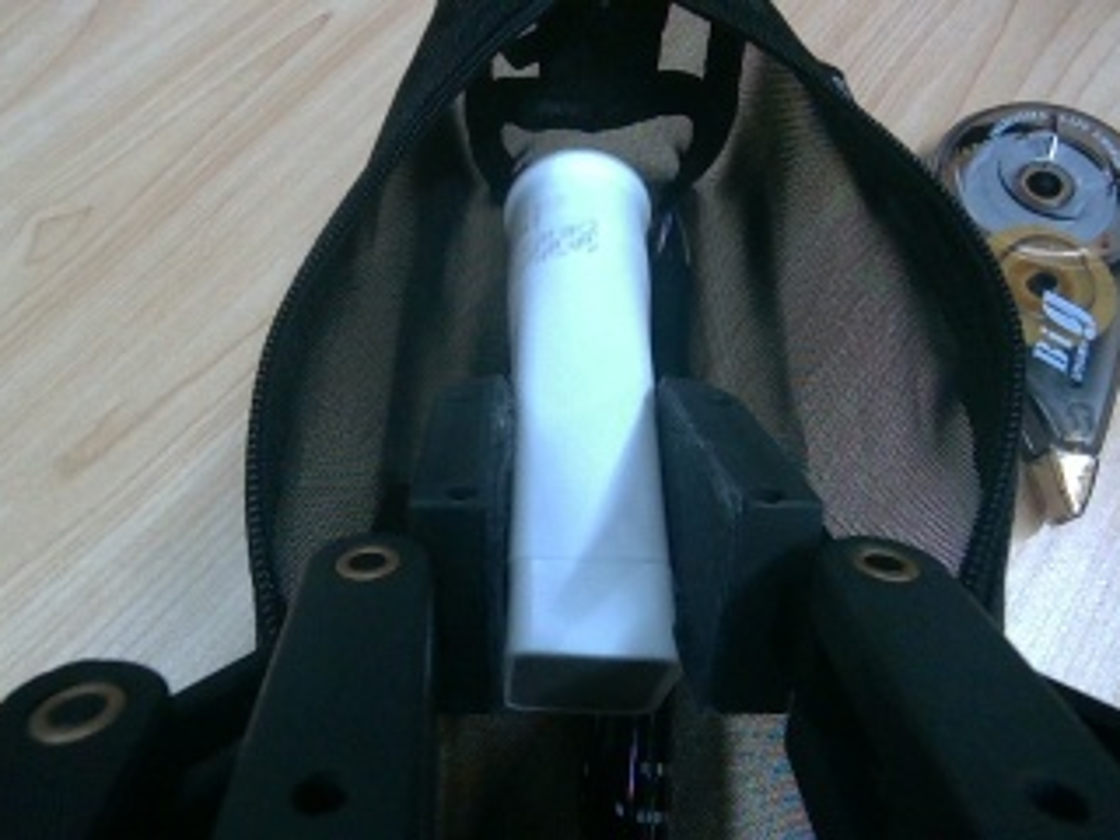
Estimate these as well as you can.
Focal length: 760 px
**Quick check: width of the white tube?**
0.018 metres

**At what distance from the camera does the black zip pouch at (x=705, y=117) appear?
1: 0.106 metres
2: 0.168 metres**
2: 0.168 metres

